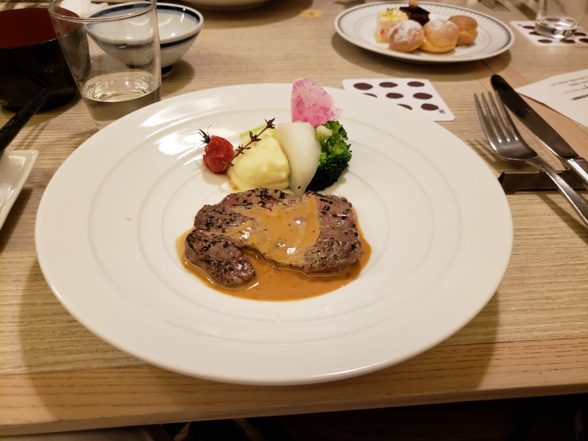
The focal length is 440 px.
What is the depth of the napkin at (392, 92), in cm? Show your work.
Endpoints: (342, 80), (454, 119)
Actual size ≈ 11.3 cm
Size in the image = √((454 − 342)² + (119 − 80)²) = 119 px
Distance from the camera = focal length × actual size / size in the image = 440 × 11.3 / 119 = 41.8 cm
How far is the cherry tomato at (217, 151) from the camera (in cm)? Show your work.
Endpoints: (216, 135), (216, 173)
Actual size ≈ 2.6 cm
Size in the image = 173 − 135 = 38 px
Distance from the camera = focal length × actual size / size in the image = 440 × 2.6 / 38 = 30.1 cm
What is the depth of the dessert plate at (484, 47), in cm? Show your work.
Endpoints: (336, 32), (513, 32)
Actual size ≈ 21.1 cm
Size in the image = 513 − 336 = 177 px
Distance from the camera = focal length × actual size / size in the image = 440 × 21.1 / 177 = 52.5 cm
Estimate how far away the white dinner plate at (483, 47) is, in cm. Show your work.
Endpoints: (336, 32), (513, 33)
Actual size ≈ 21.2 cm
Size in the image = √((513 − 336)² + (33 − 32)²) = 177 px
Distance from the camera = focal length × actual size / size in the image = 440 × 21.2 / 177 = 52.7 cm
